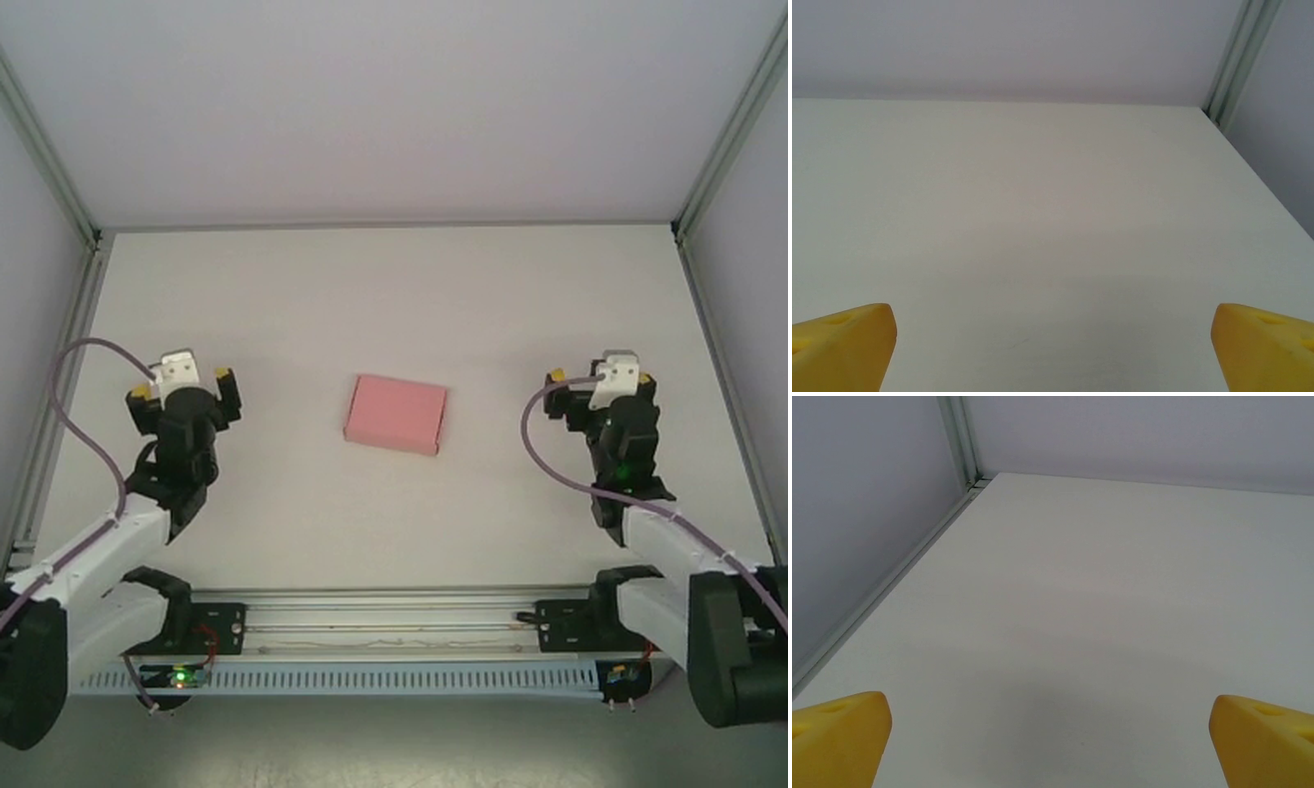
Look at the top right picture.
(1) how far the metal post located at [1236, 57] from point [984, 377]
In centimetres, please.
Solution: 56.7 centimetres
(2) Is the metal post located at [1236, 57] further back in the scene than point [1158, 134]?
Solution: Yes
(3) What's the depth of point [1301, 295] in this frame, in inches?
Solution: 10.1 inches
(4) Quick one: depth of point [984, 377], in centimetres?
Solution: 20.0 centimetres
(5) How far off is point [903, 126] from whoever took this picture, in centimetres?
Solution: 41.8 centimetres
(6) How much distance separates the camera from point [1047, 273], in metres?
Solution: 0.261 metres
